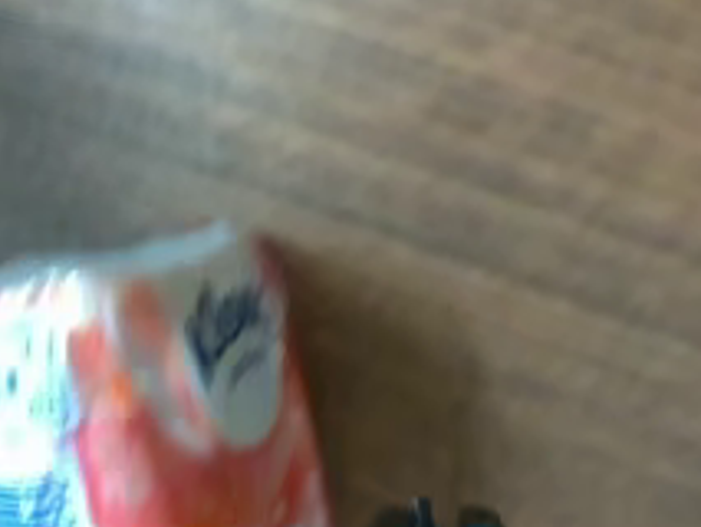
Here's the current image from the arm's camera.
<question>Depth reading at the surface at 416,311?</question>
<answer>approx. 154 mm</answer>
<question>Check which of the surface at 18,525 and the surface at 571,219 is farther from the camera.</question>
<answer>the surface at 571,219</answer>
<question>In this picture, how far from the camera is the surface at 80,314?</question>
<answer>approx. 110 mm</answer>
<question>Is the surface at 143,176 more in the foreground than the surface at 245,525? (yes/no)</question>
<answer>no</answer>
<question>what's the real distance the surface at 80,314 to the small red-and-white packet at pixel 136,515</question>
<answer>approx. 21 mm</answer>
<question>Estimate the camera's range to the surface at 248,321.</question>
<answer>approx. 132 mm</answer>
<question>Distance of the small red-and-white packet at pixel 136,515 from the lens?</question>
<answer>approx. 112 mm</answer>
